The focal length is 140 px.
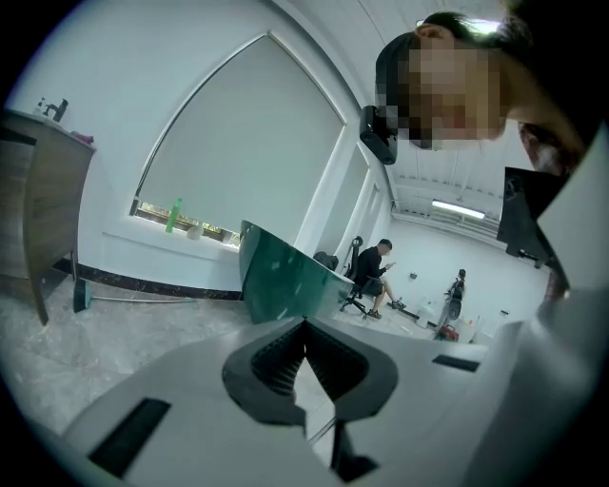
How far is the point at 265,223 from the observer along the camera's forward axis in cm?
142.0

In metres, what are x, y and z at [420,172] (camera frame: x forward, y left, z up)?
(2.316, -2.442, 1.539)

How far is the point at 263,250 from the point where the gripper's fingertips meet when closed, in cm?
58.1

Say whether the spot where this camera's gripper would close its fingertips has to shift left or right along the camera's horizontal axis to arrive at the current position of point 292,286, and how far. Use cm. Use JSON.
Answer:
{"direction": "left", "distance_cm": 6.0}

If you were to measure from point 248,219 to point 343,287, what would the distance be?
3.358 ft

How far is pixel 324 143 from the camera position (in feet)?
5.29

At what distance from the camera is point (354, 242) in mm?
2340

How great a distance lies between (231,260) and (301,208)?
0.99 meters

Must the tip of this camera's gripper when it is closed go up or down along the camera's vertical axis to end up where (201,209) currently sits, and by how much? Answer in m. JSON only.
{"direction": "up", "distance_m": 0.337}

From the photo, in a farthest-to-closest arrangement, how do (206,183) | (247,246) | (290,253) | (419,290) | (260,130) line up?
(419,290) > (260,130) > (206,183) > (247,246) > (290,253)

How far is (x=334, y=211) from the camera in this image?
2137 mm

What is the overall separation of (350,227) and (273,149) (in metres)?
1.86

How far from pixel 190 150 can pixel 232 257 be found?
34.64 inches

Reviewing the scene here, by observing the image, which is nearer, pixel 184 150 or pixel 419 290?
pixel 184 150

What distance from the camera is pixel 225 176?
3.321 ft

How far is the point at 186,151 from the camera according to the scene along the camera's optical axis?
74.8 centimetres

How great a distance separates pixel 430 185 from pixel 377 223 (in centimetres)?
147.2

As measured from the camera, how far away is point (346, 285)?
111.2 cm

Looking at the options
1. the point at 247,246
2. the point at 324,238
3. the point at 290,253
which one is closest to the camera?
the point at 290,253

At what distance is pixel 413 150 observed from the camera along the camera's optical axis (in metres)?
1.92

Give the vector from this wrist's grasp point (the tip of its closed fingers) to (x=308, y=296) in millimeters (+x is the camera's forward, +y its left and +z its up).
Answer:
(628, -22, -215)

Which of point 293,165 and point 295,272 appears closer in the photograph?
point 295,272

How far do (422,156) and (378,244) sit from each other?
192.7 centimetres

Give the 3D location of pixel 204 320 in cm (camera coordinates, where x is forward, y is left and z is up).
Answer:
(76.9, 64.8, -48.6)

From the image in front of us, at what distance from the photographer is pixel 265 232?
0.63 m

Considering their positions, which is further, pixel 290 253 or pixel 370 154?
pixel 370 154

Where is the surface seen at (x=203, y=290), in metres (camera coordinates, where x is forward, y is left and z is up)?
(0.957, 0.776, -0.347)
